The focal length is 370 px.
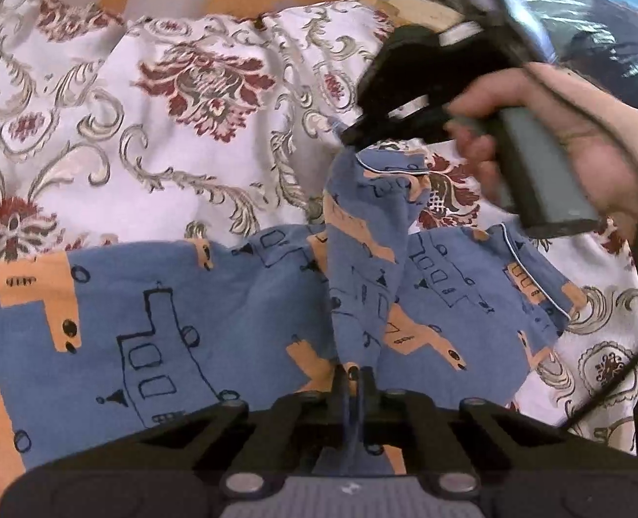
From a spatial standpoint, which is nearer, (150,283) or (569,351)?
(150,283)

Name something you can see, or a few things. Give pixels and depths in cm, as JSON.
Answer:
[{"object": "bed", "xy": [162, 111], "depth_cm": 30.2}]

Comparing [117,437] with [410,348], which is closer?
[117,437]

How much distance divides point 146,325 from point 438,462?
14.6 cm

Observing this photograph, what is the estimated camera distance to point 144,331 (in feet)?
0.512

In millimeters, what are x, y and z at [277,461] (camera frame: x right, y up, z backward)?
(-9, -40, -64)

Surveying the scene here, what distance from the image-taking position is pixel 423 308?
0.252m

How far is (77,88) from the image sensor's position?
282mm

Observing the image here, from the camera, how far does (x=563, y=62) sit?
1.379ft

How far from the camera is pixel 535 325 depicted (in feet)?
0.928

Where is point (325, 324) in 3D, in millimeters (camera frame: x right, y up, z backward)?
(3, -35, -193)

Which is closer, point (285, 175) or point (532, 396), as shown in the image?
point (532, 396)

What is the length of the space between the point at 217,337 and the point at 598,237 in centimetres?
39.3

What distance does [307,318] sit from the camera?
0.631 feet

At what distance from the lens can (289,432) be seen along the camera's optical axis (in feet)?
0.247

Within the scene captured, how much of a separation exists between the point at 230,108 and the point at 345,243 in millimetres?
225

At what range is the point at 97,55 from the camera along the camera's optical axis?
31.9 cm

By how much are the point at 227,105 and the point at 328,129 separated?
118 mm
